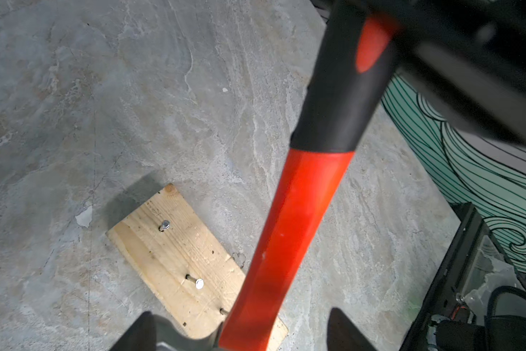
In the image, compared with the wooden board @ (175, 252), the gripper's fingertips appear lower.
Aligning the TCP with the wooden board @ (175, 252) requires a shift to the left.
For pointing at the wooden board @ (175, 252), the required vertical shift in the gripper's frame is down.
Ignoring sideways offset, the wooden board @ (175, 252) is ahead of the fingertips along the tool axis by 125 mm.
